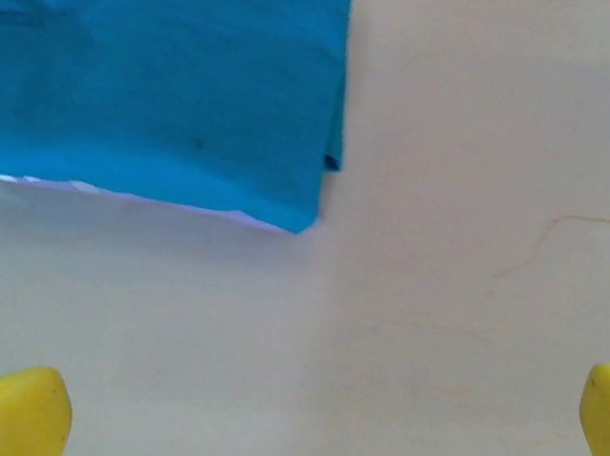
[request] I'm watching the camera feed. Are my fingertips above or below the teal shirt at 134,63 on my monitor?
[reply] Below.
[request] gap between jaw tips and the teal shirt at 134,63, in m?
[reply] 0.191 m.
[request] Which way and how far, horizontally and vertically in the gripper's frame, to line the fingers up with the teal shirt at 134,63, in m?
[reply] 0.086 m left, then 0.029 m up.
